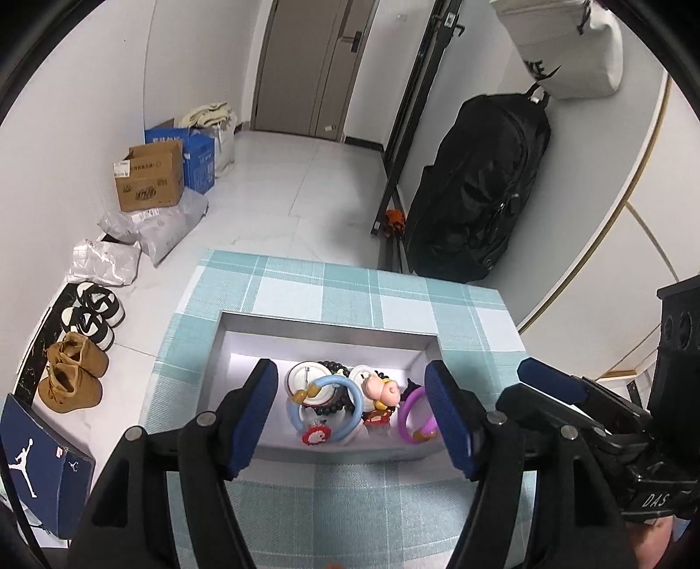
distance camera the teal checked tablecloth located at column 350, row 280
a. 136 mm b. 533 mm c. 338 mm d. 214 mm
c. 338 mm
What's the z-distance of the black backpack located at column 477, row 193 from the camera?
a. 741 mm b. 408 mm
b. 408 mm
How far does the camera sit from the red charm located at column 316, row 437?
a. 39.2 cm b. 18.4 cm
b. 18.4 cm
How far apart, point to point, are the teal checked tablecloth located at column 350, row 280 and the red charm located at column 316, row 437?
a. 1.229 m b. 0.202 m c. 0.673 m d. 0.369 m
b. 0.202 m
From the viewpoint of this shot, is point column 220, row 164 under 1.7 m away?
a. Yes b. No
a. Yes
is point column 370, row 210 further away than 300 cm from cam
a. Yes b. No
b. No
